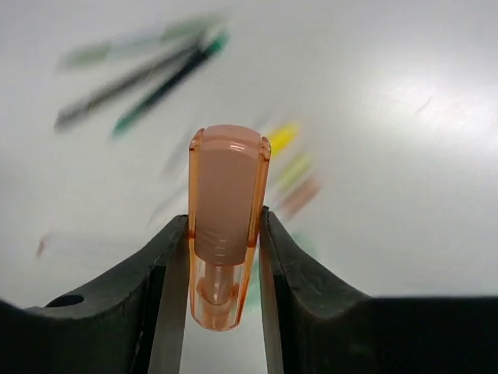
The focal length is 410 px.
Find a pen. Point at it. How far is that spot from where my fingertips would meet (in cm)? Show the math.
Where the fingertips would meet: pixel (224, 223), depth: about 14.9 cm
Pen: pixel (201, 54), depth: about 31.5 cm
Ahead = object depth - fingertip depth = 31.5 - 14.9 = 16.6 cm
Right of the fingertips: about -2.4 cm
Down from the fingertips: about -10.9 cm
Straight-line distance = sqrt(ahead^2 + right^2 + down^2) = sqrt(16.6^2 + (-2.4)^2 + (-10.9)^2) = 20.0 cm
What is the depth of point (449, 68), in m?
0.279
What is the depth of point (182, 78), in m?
0.319
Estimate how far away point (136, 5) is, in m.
0.330
